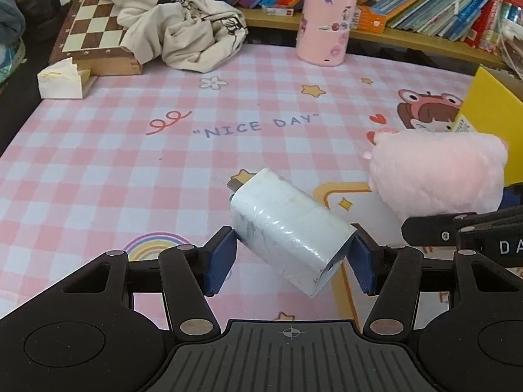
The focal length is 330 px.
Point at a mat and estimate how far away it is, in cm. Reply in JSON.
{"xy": [118, 158], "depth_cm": 30.3}
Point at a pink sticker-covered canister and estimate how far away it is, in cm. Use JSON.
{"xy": [327, 15], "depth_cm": 47.5}
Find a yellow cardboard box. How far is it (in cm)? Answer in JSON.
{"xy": [509, 123], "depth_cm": 30.1}
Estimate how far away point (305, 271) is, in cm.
12.1
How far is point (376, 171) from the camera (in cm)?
21.4
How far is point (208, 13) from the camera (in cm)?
46.9
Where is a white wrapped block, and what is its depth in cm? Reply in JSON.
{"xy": [290, 232], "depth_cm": 12.2}
